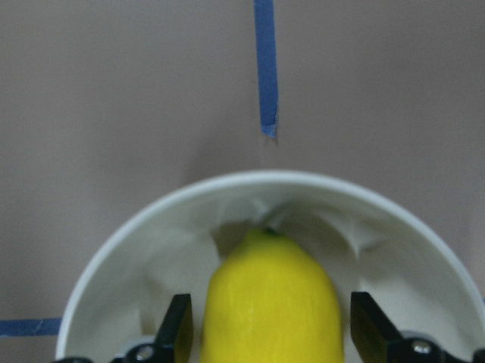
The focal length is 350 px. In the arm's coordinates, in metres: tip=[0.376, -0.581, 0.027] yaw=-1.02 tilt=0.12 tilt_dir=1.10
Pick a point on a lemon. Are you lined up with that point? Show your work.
Lemon: at (269, 296)
Where the gripper would land: (269, 308)
Gap right in the image ≈ -0.001 m
Gap up in the image ≈ 0.014 m
Image right, in the arm's axes = (cos(yaw), sin(yaw)) = (cos(-1.02), sin(-1.02)) = (0.523, -0.852)
Image up, in the arm's axes = (-sin(yaw), cos(yaw)) = (0.852, 0.523)
Move = gap right × image right + gap up × image up = -0.001 × (0.523, -0.852) + 0.014 × (0.852, 0.523) = (0.011, 0.008) m
Goal = tip + move = (0.376, -0.581) + (0.011, 0.008) = (0.387, -0.573) m
Distance to move = √(0.011² + 0.008²) = 0.014 m
Lined up (within 0.02 m)? 0.014 < 0.02, so yes
